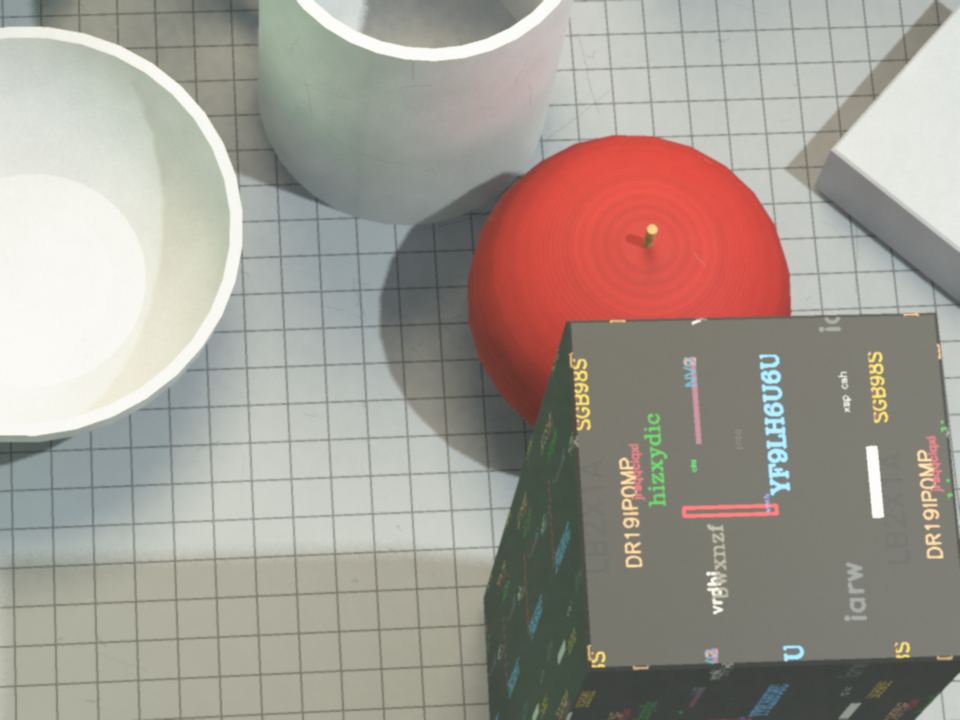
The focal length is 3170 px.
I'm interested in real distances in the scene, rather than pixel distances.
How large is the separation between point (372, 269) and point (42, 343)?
0.298 ft

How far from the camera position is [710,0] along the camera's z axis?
2.916ft

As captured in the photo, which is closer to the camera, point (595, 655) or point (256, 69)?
point (595, 655)

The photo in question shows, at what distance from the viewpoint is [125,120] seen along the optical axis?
2.760ft

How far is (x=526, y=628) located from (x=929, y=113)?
0.712ft

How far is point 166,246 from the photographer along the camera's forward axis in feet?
2.77

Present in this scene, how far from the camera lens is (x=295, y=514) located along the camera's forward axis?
0.83 metres

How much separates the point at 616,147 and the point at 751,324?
185 millimetres

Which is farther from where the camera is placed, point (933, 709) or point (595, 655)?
point (933, 709)

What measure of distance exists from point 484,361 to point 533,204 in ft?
0.14

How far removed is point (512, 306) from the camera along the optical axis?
0.79m

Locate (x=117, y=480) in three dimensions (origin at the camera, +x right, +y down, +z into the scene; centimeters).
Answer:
(-9.5, 3.2, 83.2)

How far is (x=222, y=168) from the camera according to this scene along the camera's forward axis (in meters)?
0.81

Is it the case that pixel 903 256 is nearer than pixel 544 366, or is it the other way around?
pixel 544 366

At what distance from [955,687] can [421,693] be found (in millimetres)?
140

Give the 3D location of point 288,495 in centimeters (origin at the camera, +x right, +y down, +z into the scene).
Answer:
(-5.0, 3.6, 83.4)

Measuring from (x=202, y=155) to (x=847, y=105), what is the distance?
0.604 ft

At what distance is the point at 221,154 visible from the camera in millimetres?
816

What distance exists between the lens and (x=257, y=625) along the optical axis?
0.82 meters

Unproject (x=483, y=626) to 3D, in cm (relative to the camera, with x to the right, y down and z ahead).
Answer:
(0.1, 6.9, 82.6)

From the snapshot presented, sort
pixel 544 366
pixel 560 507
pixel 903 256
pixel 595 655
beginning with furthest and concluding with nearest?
pixel 903 256 → pixel 544 366 → pixel 560 507 → pixel 595 655

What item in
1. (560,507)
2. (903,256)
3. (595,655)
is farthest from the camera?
(903,256)

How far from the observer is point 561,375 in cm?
63.2
